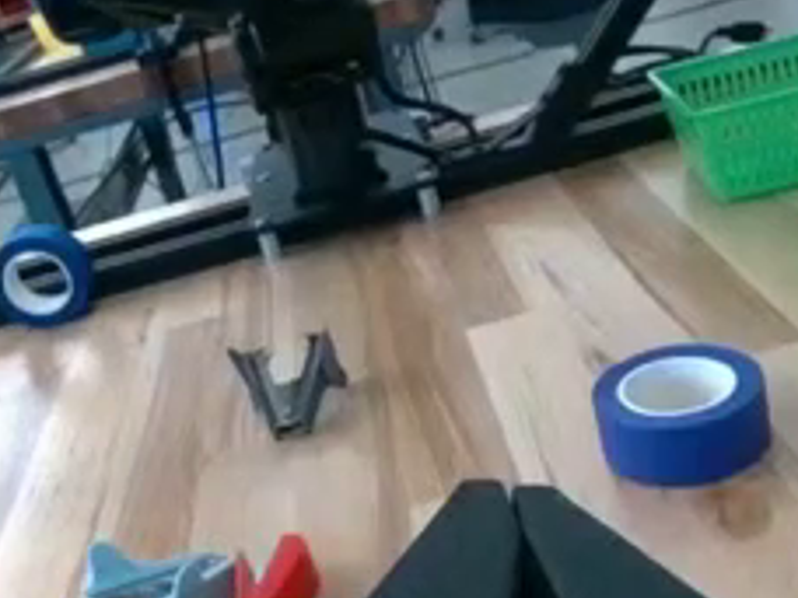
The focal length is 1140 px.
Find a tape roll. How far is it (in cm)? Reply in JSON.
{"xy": [680, 400], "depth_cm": 42.9}
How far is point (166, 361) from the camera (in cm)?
63.0
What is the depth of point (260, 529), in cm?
44.7
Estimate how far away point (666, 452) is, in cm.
40.1
